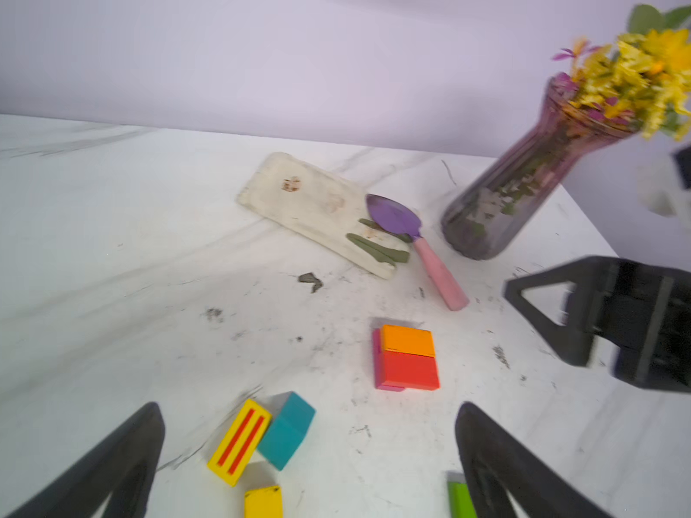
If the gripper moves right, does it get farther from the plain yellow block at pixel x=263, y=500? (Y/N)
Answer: Y
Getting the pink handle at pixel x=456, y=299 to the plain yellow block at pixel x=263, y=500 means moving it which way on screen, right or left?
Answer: Left
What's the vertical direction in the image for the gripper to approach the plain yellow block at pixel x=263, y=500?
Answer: Down
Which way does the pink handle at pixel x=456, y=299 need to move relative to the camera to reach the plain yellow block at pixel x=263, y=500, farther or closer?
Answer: Closer
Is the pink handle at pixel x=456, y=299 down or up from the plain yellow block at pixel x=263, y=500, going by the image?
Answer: Up
